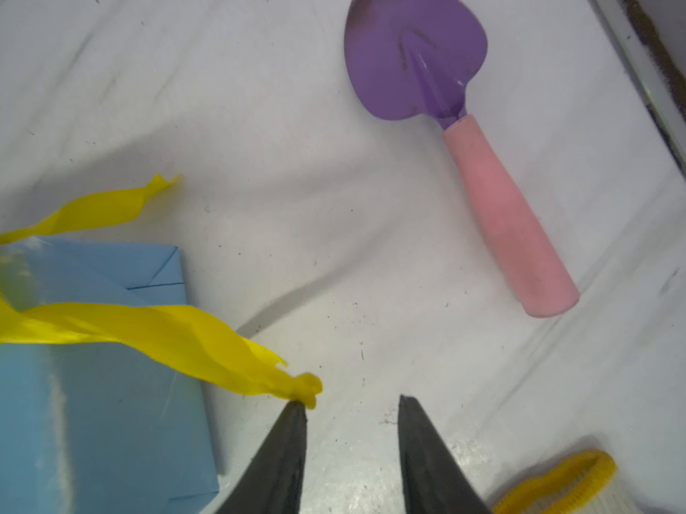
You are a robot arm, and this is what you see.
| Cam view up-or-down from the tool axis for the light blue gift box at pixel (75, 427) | down |
